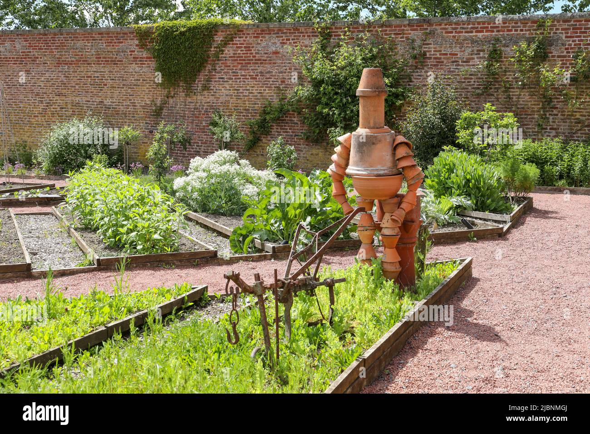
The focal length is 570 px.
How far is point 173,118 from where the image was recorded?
16.8 m

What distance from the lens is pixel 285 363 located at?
11.5ft

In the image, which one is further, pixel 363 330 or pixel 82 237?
pixel 82 237

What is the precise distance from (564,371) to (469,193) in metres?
5.49

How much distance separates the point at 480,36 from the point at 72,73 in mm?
12074

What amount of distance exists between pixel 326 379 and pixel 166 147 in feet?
43.3

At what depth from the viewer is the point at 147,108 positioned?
17.0 metres

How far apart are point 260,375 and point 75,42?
54.7 ft

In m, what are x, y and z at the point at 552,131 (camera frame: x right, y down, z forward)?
(5.94, -1.96, 13.05)

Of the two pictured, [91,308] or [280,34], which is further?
[280,34]

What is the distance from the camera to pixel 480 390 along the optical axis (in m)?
3.56

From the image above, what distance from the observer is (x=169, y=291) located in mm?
4973

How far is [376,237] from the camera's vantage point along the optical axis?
7.59 meters

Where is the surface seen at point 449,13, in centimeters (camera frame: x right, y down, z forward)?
(666, -876, 2439)

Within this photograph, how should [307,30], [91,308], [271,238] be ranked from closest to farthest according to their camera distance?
[91,308] → [271,238] → [307,30]

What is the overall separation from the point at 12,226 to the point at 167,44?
9532mm

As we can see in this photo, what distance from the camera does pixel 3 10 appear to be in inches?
1069

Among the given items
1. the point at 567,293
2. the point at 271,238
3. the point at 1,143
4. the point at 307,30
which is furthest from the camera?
the point at 1,143

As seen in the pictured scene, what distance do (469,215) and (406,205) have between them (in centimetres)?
424

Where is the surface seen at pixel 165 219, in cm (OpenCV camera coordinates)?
(-157, 2, 689)

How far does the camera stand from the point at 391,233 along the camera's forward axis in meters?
4.93

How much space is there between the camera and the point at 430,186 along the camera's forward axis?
30.3ft
